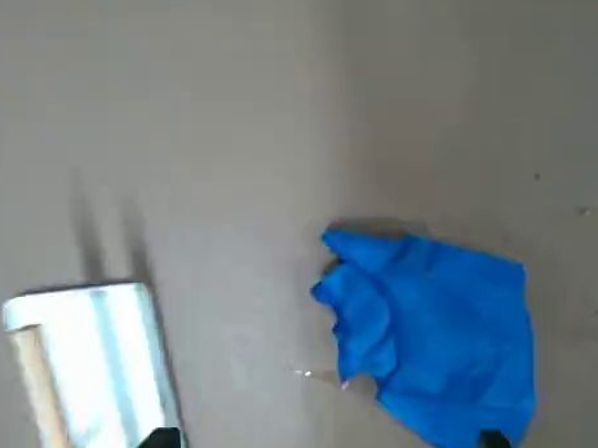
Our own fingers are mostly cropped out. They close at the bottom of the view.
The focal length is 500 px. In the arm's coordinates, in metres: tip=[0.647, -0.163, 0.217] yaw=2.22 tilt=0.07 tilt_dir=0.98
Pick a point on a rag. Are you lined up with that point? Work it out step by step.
Rag: pixel (442, 340)
Going straight down, the gripper lands at: (345, 293)
Gap right in the picture ≈ 0.068 m
Gap up in the picture ≈ -0.033 m
Picture right, in the arm's axes = (cos(yaw), sin(yaw)) = (cos(2.22), sin(2.22)) = (-0.605, 0.797)
Picture up, in the arm's axes = (-sin(yaw), cos(yaw)) = (-0.797, -0.605)
Move = gap right × picture right + gap up × picture up = 0.068 × (-0.605, 0.797) + (-0.033) × (-0.797, -0.605) = (-0.015, 0.074) m
Goal = tip + move = (0.647, -0.163) + (-0.015, 0.074) = (0.632, -0.089) m
Distance to move = √((-0.015)² + 0.074²) = 0.076 m
Lined up (within 0.02 m)? 0.076 ≥ 0.02, so no
